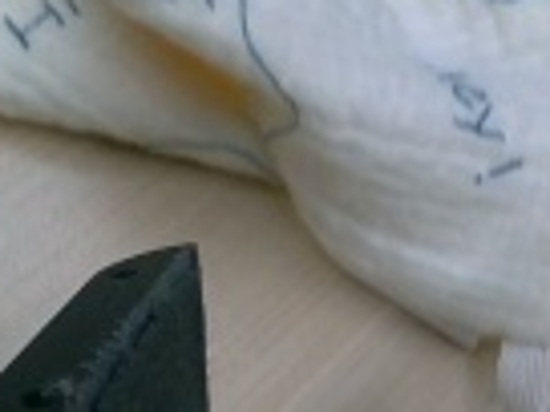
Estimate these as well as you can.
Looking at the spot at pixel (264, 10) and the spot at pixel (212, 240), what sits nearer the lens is the spot at pixel (264, 10).
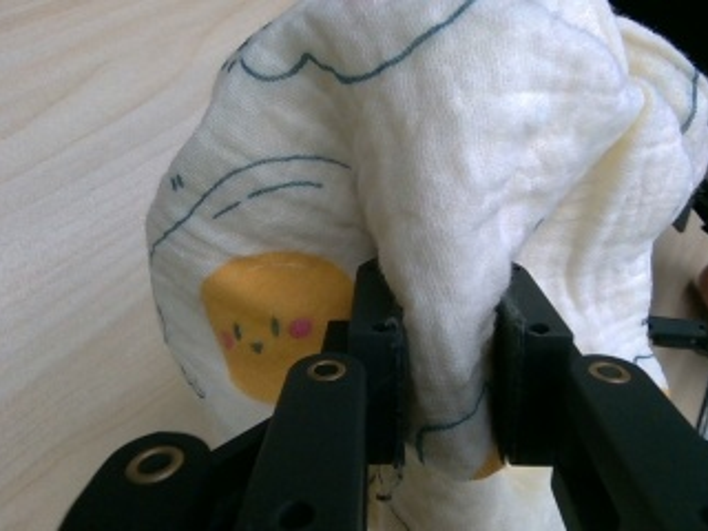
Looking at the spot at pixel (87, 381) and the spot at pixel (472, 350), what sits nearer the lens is the spot at pixel (472, 350).
